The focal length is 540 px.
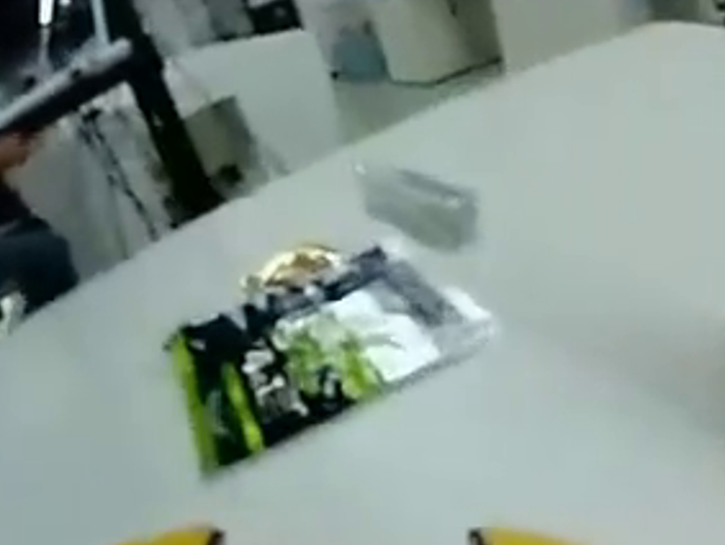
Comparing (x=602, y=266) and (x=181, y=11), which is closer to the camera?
(x=602, y=266)

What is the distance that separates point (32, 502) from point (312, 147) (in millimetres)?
1995

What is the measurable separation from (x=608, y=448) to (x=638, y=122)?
0.37m

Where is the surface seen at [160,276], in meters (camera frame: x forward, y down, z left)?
(0.419, 0.002, 0.164)

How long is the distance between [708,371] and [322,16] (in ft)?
15.29

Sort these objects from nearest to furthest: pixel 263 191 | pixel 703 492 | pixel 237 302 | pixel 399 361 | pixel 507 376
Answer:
pixel 703 492
pixel 507 376
pixel 399 361
pixel 237 302
pixel 263 191

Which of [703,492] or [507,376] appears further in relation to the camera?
[507,376]

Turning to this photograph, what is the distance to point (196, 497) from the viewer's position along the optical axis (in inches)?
8.55

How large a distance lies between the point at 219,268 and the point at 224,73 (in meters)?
1.64

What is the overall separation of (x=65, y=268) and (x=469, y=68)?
124.93 inches

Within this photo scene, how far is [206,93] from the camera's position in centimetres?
180.9

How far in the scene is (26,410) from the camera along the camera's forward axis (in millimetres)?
307

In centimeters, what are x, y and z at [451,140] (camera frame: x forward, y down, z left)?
(50.5, -12.8, -8.6)

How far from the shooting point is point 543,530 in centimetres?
16.5

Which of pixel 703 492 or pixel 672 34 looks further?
pixel 672 34

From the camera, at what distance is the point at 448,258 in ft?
1.08

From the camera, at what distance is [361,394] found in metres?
0.24

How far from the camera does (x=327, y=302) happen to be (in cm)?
31.5

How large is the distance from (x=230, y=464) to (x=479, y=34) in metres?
4.01

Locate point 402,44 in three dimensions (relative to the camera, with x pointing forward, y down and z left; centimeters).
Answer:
(359.2, -162.1, -29.0)

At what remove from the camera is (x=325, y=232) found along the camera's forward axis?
40.5 cm

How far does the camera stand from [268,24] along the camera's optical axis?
14.397 feet

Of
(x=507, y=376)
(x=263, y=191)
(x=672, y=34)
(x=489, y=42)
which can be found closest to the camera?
(x=507, y=376)
